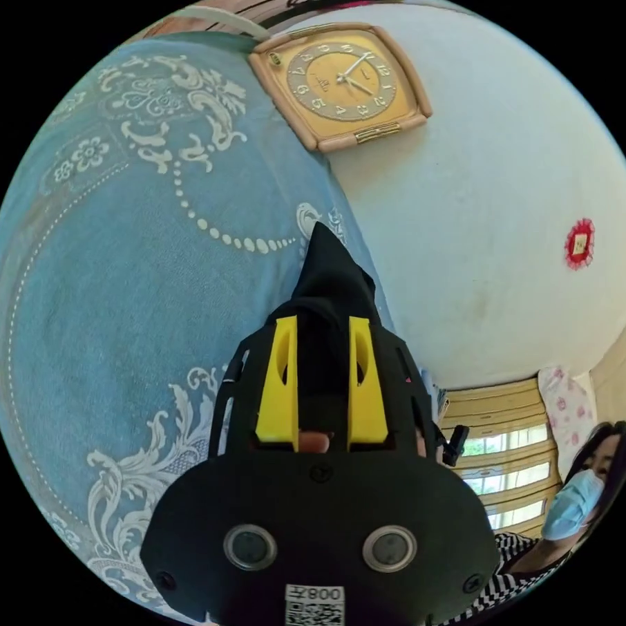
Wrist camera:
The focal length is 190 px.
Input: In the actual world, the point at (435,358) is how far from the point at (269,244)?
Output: approx. 1.435 m
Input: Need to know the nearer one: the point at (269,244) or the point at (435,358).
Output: the point at (269,244)
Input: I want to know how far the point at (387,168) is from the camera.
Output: approx. 0.505 m
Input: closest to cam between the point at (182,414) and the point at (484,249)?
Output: the point at (182,414)
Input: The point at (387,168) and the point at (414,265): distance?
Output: approx. 0.408 m
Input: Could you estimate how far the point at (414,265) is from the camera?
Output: approx. 0.747 m
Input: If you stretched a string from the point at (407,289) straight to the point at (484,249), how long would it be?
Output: approx. 0.403 m
